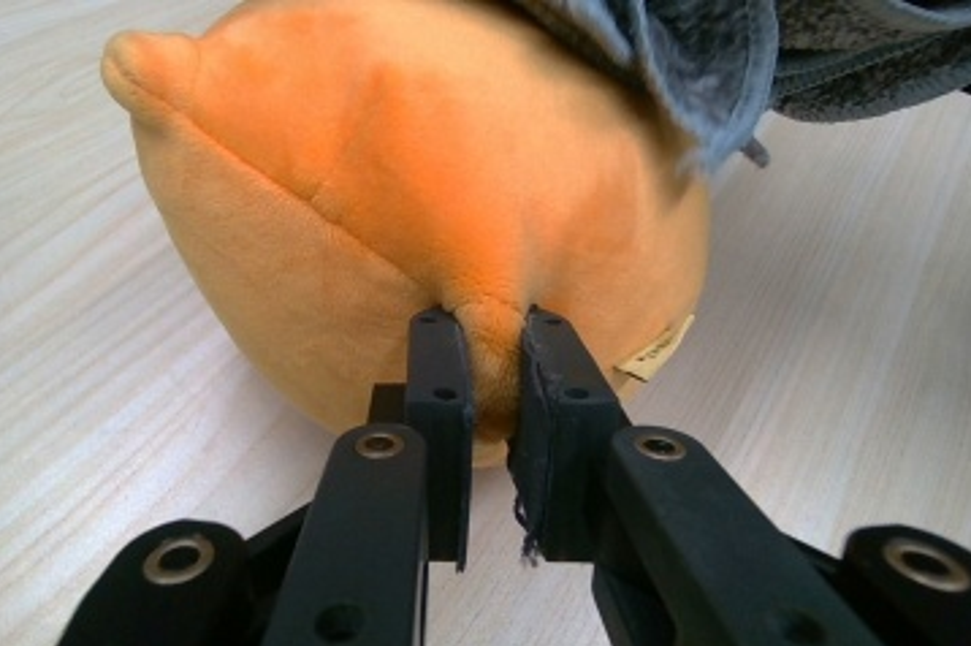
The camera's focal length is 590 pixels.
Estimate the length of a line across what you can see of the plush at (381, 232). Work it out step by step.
Real size ≈ 11.5 cm
Edge pixels: (169, 232), (706, 232)
Size in the image = 706 - 169 = 537 px
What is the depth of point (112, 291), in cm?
19.4
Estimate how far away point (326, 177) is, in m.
0.114
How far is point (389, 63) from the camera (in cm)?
11.1
